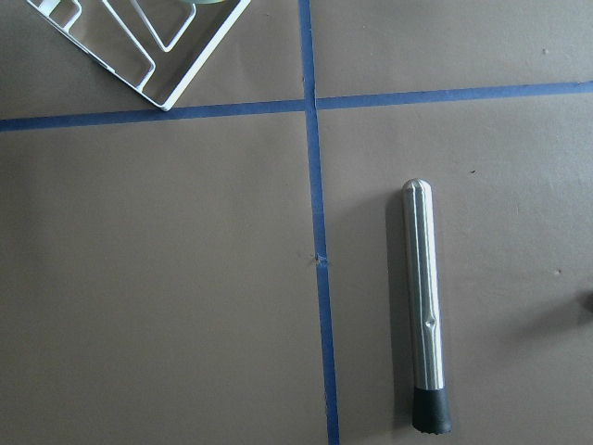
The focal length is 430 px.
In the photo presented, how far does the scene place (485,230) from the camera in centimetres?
37.4

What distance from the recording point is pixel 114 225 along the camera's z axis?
0.367 m

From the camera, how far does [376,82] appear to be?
370mm

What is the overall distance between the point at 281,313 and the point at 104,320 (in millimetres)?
151

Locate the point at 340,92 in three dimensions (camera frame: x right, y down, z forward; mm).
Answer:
(37, -114, 369)

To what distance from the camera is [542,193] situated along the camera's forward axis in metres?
0.374

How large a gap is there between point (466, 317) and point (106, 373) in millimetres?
314

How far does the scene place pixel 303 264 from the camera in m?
0.371

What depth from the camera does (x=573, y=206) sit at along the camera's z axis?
375 millimetres

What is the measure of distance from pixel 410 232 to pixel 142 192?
0.749 feet

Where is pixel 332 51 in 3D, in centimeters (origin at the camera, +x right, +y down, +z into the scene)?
(3.0, -14.8, 36.8)

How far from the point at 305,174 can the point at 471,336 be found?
7.94 inches

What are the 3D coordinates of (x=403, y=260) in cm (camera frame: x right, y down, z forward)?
(9.2, 3.0, 37.3)

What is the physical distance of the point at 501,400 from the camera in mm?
377

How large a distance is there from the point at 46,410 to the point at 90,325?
82mm

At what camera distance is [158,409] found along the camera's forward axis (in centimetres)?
37.0

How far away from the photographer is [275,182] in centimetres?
36.9

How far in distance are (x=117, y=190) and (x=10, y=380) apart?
7.34 inches
